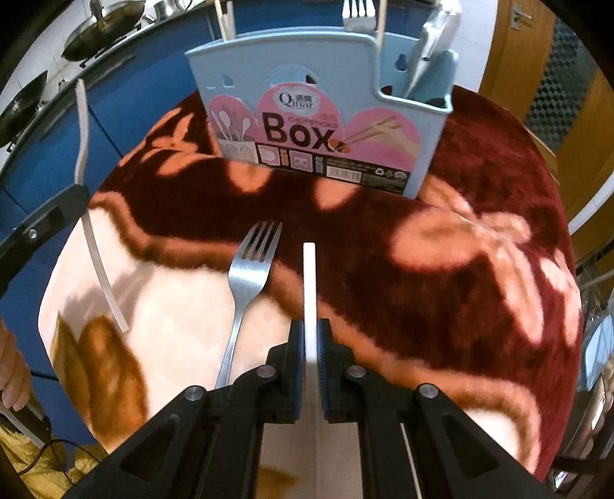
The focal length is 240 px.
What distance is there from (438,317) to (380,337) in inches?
1.50

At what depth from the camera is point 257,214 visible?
16.0 centimetres

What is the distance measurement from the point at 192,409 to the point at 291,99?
16.6 centimetres

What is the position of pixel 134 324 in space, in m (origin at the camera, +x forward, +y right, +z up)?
(0.136, -0.128, -0.043)

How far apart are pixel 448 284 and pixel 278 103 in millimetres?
159

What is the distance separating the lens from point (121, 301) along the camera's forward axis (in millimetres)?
145

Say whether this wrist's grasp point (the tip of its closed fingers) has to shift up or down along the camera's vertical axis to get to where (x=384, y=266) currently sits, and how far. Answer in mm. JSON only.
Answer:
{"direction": "up", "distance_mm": 37}

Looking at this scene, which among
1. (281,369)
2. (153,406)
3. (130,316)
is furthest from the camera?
(130,316)

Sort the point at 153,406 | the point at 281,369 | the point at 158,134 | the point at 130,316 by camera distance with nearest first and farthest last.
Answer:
the point at 281,369 < the point at 153,406 < the point at 130,316 < the point at 158,134

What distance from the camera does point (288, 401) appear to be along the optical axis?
69 mm

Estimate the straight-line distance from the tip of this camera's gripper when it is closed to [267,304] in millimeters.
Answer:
29

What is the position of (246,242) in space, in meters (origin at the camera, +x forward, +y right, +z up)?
(0.146, -0.039, 0.015)

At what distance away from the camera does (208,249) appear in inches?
6.03

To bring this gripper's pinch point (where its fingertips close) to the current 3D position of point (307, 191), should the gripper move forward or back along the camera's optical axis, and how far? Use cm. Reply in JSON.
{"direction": "forward", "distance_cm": 3.7}

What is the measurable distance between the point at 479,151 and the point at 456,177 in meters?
0.056

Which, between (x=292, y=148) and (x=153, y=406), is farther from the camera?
(x=292, y=148)

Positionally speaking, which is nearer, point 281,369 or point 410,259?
point 281,369

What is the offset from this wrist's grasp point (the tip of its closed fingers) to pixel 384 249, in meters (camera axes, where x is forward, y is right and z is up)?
(0.012, 0.047, 0.047)

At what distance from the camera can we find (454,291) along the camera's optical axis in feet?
0.411

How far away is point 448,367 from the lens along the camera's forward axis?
0.107 metres

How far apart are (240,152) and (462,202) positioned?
20.5 centimetres

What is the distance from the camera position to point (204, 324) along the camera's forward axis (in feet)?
0.432

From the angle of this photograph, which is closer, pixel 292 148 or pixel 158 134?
pixel 292 148

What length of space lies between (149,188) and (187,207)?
7.3cm

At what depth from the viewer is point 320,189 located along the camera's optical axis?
16.6 cm

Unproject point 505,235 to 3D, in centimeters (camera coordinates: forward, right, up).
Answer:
(14.8, 17.1, 2.7)

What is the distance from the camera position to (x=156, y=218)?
17.3 cm
